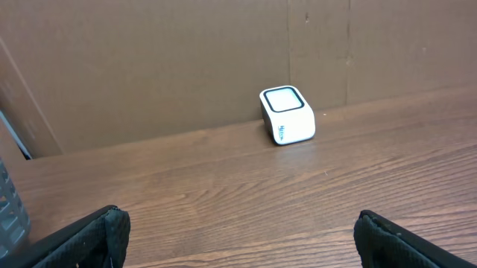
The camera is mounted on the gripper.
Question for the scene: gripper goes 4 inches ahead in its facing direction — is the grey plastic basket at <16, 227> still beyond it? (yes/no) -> yes
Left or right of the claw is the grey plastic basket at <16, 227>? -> left
